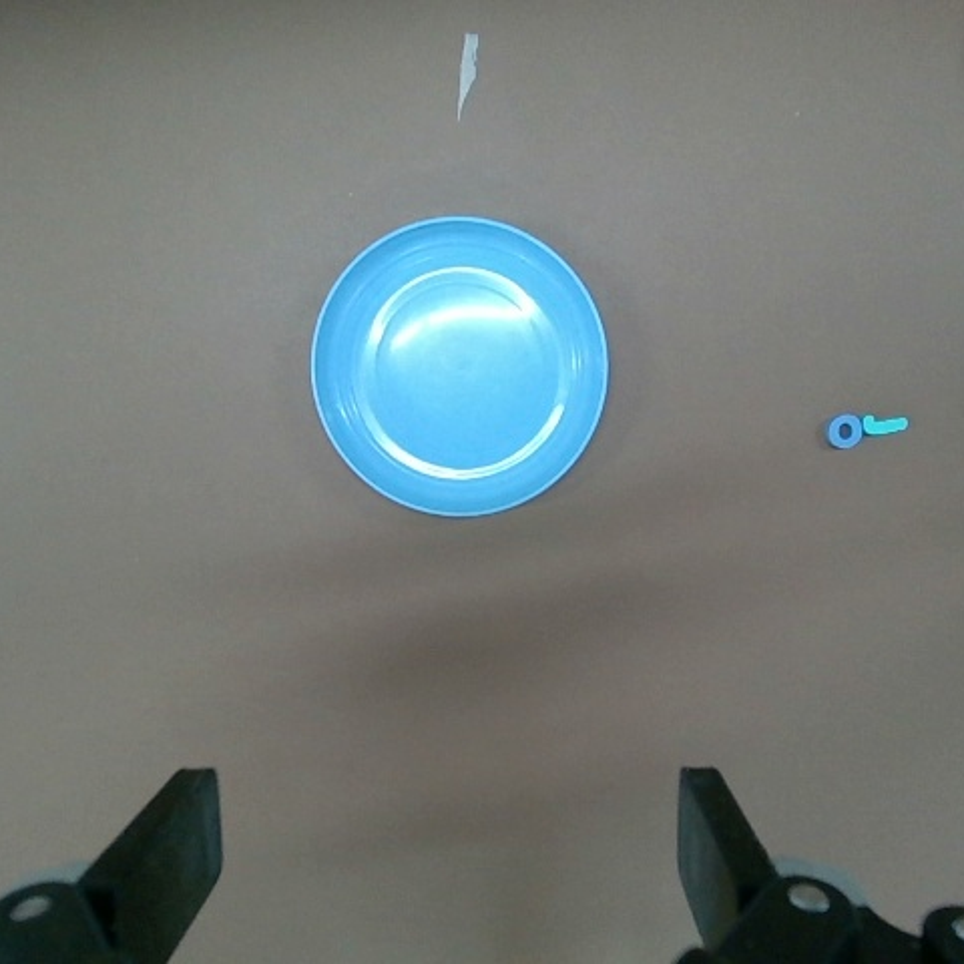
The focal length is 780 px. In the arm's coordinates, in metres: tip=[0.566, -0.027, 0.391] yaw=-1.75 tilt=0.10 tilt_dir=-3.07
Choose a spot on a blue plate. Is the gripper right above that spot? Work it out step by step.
Blue plate: at (460, 366)
Going straight down, the gripper lands at: (471, 479)
Error right in the image ≈ -0.006 m
Error up in the image ≈ 0.077 m
Image right, in the arm's axes = (cos(yaw), sin(yaw)) = (cos(-1.75), sin(-1.75)) = (-0.178, -0.984)
Image up, in the arm's axes = (-sin(yaw), cos(yaw)) = (0.984, -0.178)
Move = error right · image right + error up · image up = -0.006 · (-0.178, -0.984) + 0.077 · (0.984, -0.178) = (0.077, -0.008) m
New position = tip + move = (0.566, -0.027) + (0.077, -0.008) = (0.643, -0.035) m
Distance to move = √(0.077² + (-0.008)²) = 0.077 m
Lined up (within 0.02 m)? 0.077 ≥ 0.02, so no
